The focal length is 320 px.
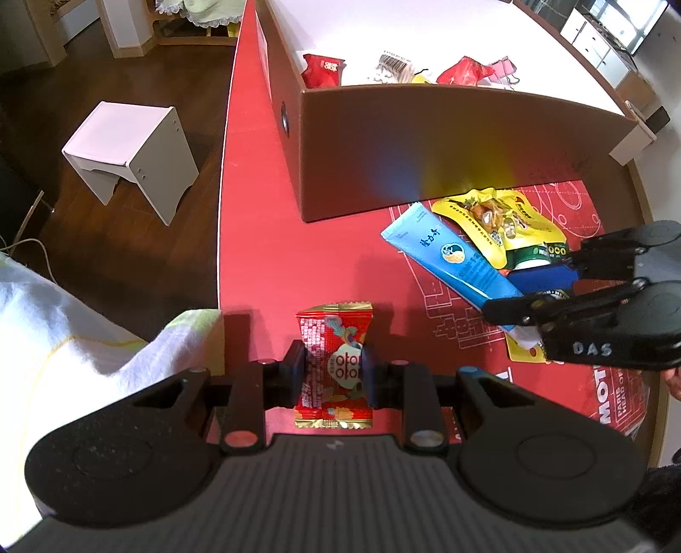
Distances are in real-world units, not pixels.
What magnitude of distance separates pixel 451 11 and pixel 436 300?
1.212ft

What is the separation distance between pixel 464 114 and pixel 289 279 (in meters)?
0.157

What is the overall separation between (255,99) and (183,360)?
26.6 cm

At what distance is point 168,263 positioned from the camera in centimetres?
86.7

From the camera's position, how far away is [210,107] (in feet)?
3.676

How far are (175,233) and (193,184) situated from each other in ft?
0.626

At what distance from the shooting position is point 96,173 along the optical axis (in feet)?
2.540

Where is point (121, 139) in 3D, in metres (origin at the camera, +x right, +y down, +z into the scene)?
(-0.565, -0.348, 0.645)

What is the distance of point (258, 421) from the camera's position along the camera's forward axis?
0.068 meters

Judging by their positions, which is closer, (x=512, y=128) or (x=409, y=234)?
(x=512, y=128)

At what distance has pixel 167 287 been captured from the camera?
84.3 centimetres

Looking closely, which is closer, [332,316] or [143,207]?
[332,316]

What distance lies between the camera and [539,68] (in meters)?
0.284

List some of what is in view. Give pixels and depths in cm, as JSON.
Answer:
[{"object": "white stool", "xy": [132, 158], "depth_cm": 62.6}, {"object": "tube", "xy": [451, 257], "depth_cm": 22.0}, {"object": "red table mat", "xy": [264, 255], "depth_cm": 22.5}, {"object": "red candy packet", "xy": [335, 367], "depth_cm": 15.3}, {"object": "big brown box", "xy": [426, 141], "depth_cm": 17.4}]

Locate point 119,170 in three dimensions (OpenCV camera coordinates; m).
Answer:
(-0.559, -0.261, 0.657)

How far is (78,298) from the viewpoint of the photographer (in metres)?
0.795

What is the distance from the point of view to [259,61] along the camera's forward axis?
12.14 inches

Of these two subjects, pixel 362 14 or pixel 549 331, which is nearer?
pixel 549 331
